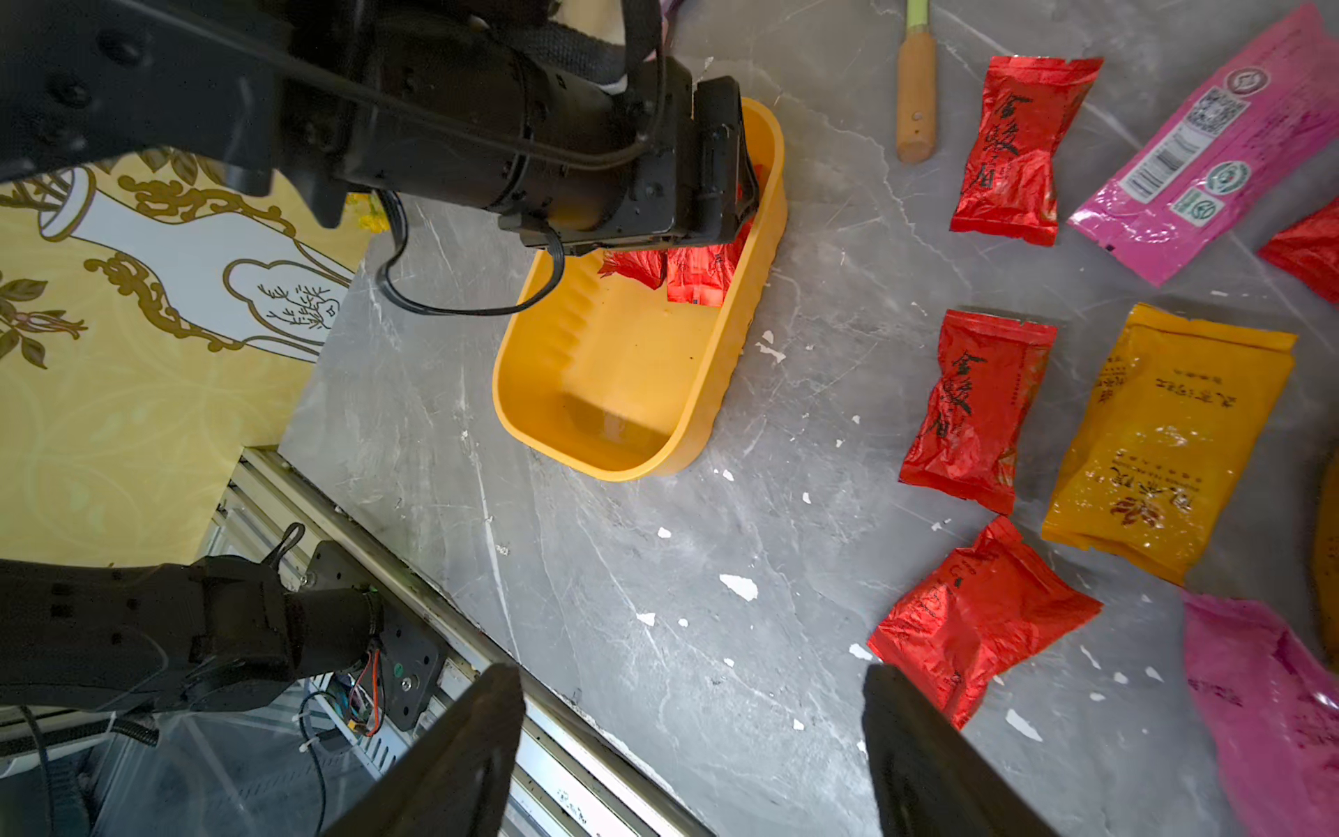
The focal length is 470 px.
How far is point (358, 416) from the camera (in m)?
0.50
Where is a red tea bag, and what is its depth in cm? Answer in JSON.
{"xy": [959, 460], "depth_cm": 24.8}
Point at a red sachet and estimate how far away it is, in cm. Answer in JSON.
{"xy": [1034, 94], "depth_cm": 25.9}
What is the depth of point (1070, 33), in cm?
29.7
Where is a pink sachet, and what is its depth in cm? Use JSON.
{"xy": [1224, 129], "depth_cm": 22.2}
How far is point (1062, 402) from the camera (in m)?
0.26
